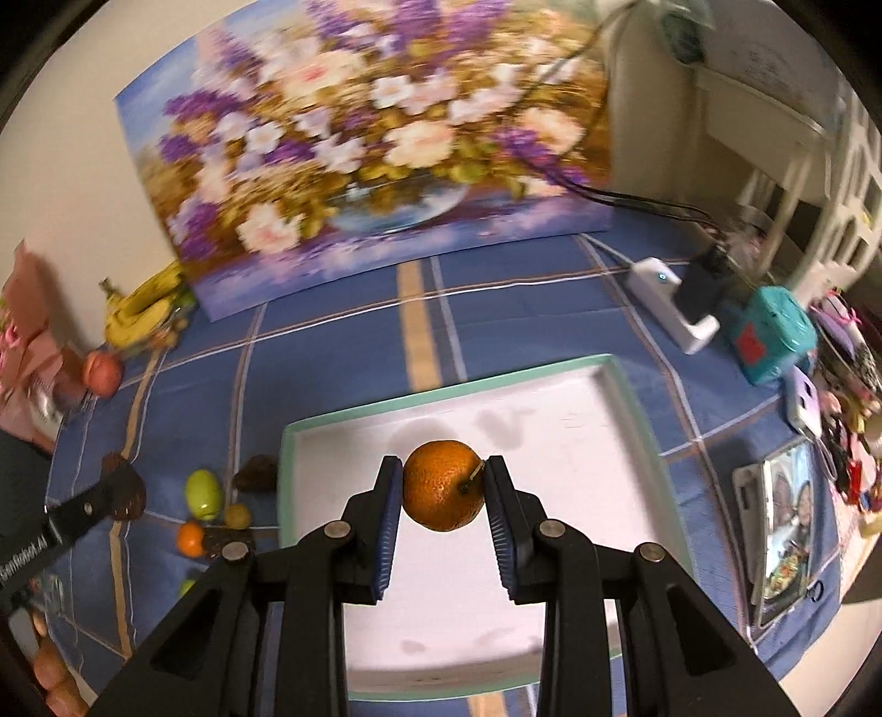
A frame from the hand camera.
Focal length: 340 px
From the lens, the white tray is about 25.9 cm away.
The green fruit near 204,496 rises 2.8 cm from the tabletop.
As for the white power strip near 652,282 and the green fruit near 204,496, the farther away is the white power strip.
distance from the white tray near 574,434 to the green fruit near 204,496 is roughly 33.2 cm
